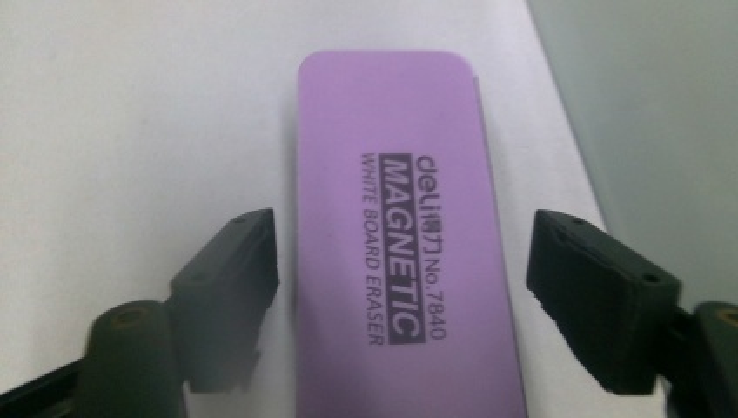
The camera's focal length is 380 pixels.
> In this picture, how far from the camera is the purple whiteboard eraser at 392,216?
a: 92 millimeters b: 181 millimeters
a
> Judging by depth only, is the spot at 711,255 nearer to the viewer than the spot at 129,309?
a: No b: Yes
a
> Tell me the distance from the viewpoint to the spot at 362,107.
a: 52 millimeters b: 101 millimeters c: 198 millimeters d: 26 millimeters
b
> Depth reading at the spot at 726,175?
a: 166 millimeters b: 99 millimeters
b
> For the spot at 676,168 and the spot at 570,251, which is farther from the camera?
a: the spot at 570,251 b: the spot at 676,168
b
> What is the depth value of the spot at 319,208?
a: 92 millimeters b: 50 millimeters
a
